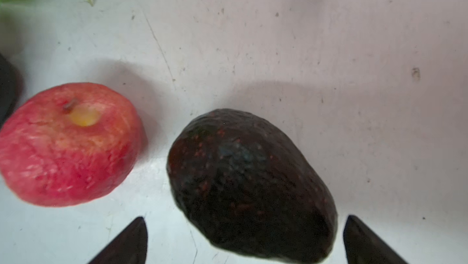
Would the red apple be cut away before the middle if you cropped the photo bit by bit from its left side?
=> Yes
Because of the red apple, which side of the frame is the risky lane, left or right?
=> Left
